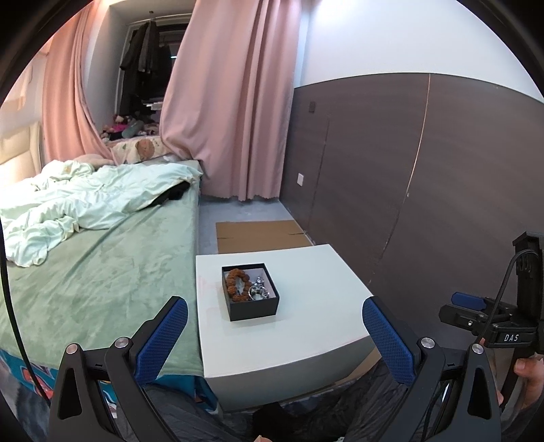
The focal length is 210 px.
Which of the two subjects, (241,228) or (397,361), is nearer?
(397,361)

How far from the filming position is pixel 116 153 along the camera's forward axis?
1.41 meters

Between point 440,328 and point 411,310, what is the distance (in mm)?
166

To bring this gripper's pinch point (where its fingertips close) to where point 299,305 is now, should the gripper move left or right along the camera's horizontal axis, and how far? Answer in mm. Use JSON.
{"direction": "right", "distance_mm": 60}

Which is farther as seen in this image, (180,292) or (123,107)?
(123,107)

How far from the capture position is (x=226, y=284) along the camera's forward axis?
16.23 inches

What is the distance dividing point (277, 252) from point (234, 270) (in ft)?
0.71

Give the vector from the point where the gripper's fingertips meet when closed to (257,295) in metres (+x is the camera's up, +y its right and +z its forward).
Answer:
(-0.102, -0.036, 0.334)

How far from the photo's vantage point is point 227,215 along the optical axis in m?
1.79

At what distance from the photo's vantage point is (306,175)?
1.57 metres

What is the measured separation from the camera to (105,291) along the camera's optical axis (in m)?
0.39

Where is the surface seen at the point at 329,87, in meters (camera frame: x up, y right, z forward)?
(1.007, 0.378, 1.118)

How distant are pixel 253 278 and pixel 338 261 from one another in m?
0.28

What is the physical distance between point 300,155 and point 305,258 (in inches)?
49.63

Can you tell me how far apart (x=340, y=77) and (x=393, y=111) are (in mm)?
595

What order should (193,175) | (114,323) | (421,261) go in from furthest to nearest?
(193,175)
(421,261)
(114,323)

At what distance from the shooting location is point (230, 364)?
0.32 metres

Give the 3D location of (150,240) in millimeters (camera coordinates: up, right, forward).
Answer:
(-14, -408, 607)

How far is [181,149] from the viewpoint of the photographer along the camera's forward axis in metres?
1.52

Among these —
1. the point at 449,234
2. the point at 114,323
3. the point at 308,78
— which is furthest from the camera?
the point at 308,78

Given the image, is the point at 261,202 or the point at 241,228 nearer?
the point at 241,228

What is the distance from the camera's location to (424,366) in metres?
0.05

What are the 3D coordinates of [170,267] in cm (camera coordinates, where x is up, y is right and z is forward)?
(-8.5, -28.2, 51.9)

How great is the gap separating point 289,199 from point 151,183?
130.3 cm

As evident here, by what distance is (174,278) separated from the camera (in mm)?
487

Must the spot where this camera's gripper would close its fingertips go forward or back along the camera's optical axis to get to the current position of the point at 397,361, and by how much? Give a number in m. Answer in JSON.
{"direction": "back", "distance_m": 0.064}

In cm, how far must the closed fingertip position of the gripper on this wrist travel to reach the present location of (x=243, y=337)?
30.1
